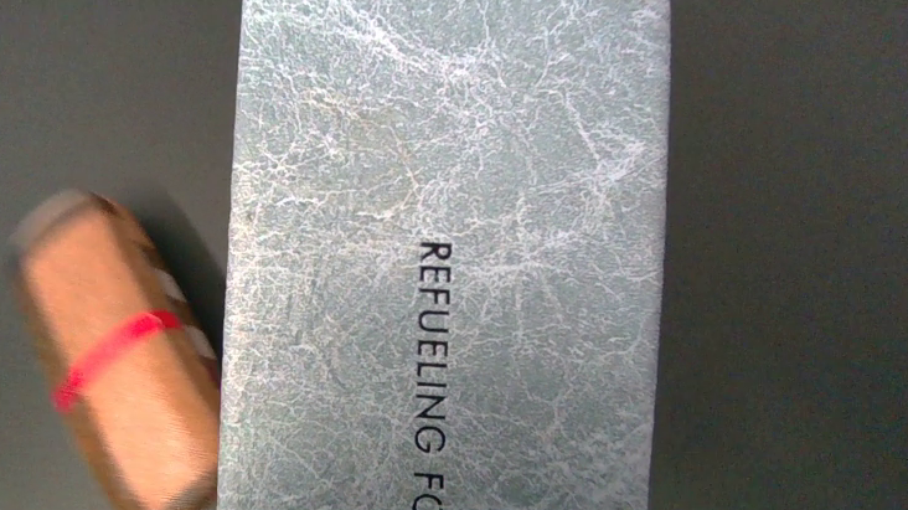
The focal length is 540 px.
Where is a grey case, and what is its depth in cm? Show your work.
Position in the image: (449, 156)
Opposite edges: (230, 245), (661, 259)
Size in the image = sqrt((661 - 230)**2 + (259 - 245)**2) = 431 px
Physical size ~ 5.9 cm
Distance from the camera = focal length * physical size / size in the image = 540 * 5.9 / 431 = 7.4 cm
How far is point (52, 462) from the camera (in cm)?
25.9
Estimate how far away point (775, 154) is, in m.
0.220
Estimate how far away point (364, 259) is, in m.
0.073
